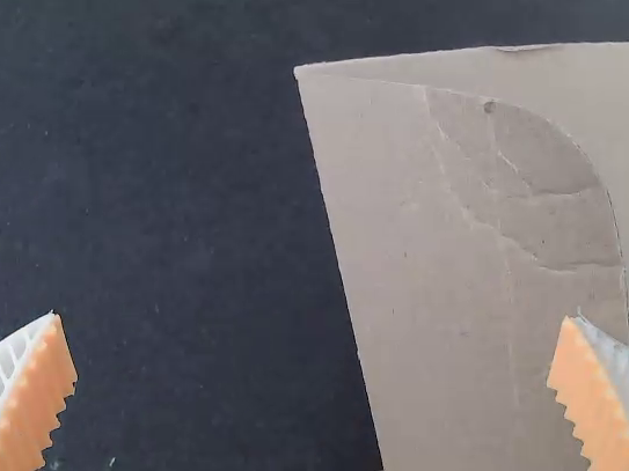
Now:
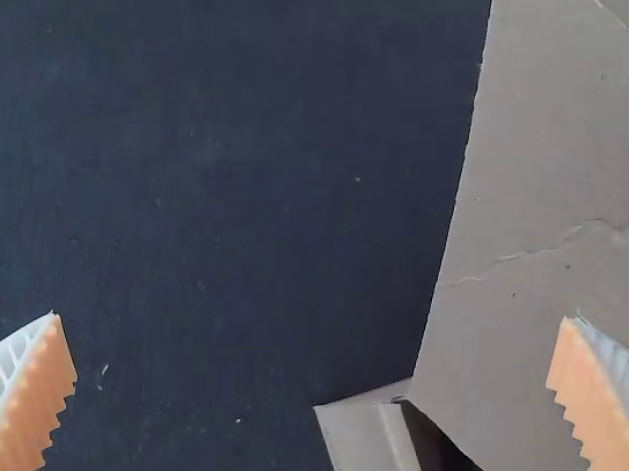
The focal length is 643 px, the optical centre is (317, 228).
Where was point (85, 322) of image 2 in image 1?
[88, 418]
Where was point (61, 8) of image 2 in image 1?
[54, 109]
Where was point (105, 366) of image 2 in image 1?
[109, 459]
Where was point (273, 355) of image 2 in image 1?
[268, 449]
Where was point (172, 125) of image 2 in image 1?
[165, 230]
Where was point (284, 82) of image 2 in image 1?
[272, 185]
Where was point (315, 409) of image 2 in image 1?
out of view
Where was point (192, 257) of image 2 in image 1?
[188, 358]
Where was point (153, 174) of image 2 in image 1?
[148, 278]
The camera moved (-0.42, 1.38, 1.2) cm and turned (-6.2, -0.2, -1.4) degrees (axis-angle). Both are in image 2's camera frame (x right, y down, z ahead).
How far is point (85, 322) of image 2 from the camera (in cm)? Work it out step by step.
Match in image 1: (88, 418)
Lens distortion: too large to triangulate
Depth ≈ 23.8 cm
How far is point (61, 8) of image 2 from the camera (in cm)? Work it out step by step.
Match in image 1: (54, 109)
Lens distortion: too large to triangulate
Depth ≈ 27.8 cm
